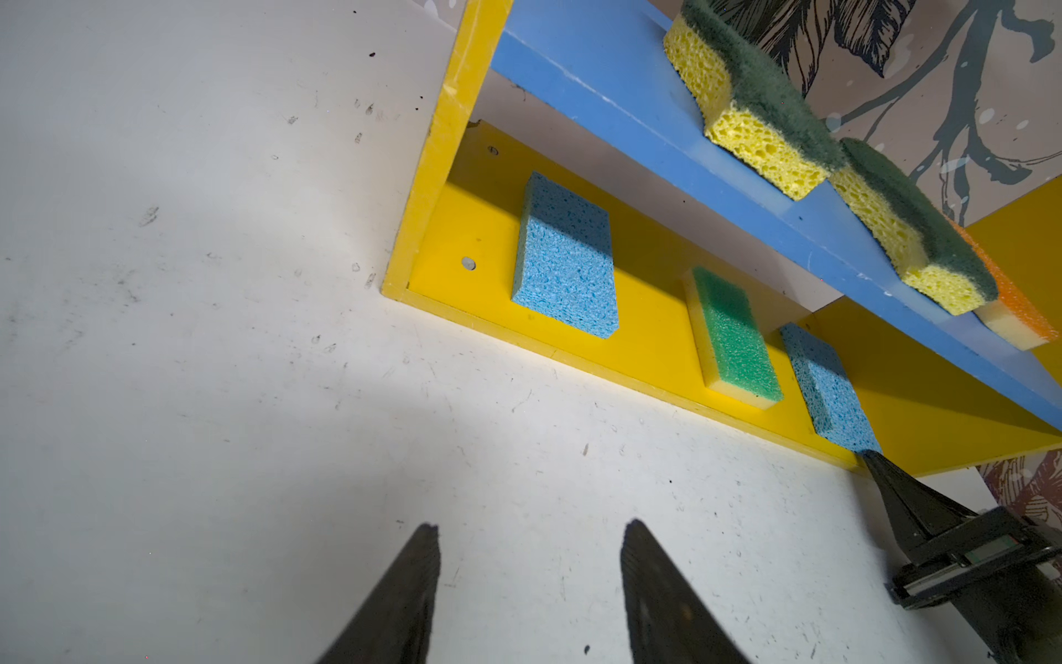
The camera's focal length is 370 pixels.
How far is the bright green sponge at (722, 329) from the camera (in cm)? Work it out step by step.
Physical size ≈ 12.3 cm
Opposite edges: (699, 266), (750, 405)
Apparent size = sqrt((750 - 699)^2 + (405 - 266)^2) = 148 px
Depth = focal length * physical size / apparent size = 370 * 12.3 / 148 = 30.8 cm
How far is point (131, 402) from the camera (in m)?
0.141
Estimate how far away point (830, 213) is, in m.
0.208
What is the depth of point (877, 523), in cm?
34.2
